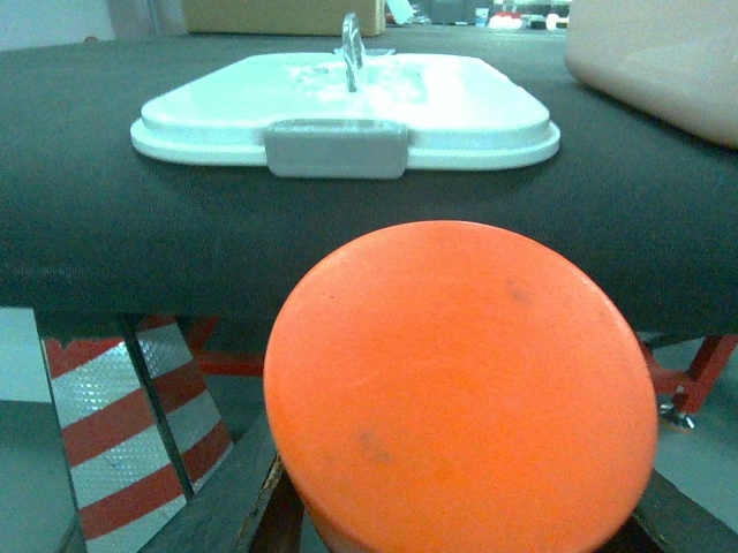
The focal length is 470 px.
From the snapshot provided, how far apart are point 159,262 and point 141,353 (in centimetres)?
42.0

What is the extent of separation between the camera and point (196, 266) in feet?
0.690

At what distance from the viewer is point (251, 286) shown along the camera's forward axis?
0.211 meters

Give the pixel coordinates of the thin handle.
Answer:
[352,48]

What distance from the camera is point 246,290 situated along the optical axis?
0.213 m

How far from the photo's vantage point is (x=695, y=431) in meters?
1.127

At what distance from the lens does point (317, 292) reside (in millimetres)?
65

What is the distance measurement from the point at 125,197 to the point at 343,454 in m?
0.204

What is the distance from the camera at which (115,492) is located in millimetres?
641

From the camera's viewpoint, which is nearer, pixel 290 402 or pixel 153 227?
pixel 290 402

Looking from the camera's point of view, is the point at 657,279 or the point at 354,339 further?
the point at 657,279

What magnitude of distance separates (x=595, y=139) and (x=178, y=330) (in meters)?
0.600

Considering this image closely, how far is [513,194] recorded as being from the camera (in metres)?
0.213

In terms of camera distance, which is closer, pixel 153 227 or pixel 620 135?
pixel 153 227

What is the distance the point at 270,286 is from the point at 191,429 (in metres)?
0.561

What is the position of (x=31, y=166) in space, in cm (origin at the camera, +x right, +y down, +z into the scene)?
(-17.0, -6.0, 22.8)

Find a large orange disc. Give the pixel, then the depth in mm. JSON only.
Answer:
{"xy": [461, 393], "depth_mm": 58}

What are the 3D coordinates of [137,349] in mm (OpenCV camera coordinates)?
(-292, 77, 569)

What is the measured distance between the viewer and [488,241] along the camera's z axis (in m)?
0.067
